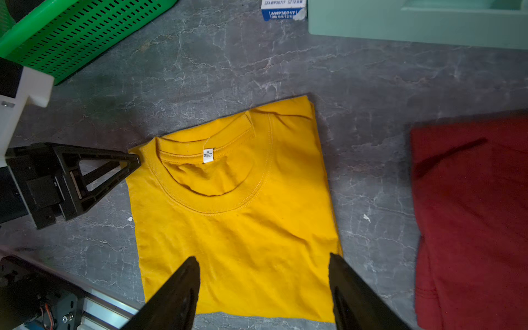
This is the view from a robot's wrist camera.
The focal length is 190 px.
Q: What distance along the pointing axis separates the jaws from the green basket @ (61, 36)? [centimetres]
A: 21.8 cm.
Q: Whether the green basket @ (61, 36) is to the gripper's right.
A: No.
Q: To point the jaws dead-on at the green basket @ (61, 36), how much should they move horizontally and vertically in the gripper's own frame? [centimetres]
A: Left 26.2 cm, up 11.8 cm.
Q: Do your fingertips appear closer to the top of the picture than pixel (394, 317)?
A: Yes.
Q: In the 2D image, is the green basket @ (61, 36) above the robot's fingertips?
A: Yes.
